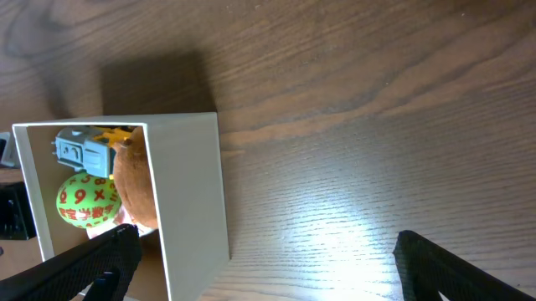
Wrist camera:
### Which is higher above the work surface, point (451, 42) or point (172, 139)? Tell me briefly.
It's point (172, 139).

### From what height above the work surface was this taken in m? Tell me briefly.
The camera is at 0.260 m.

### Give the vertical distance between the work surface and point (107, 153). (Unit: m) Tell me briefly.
It's 0.065 m up.

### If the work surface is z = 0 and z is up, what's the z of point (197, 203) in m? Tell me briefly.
It's 0.050 m up.

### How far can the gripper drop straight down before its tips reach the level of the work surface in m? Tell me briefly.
The drop is 0.181 m.

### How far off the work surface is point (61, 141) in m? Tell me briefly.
Its height is 0.071 m.

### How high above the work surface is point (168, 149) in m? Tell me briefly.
Its height is 0.082 m.

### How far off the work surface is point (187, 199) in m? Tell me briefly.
Its height is 0.066 m.

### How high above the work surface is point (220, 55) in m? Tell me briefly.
It's 0.000 m up.

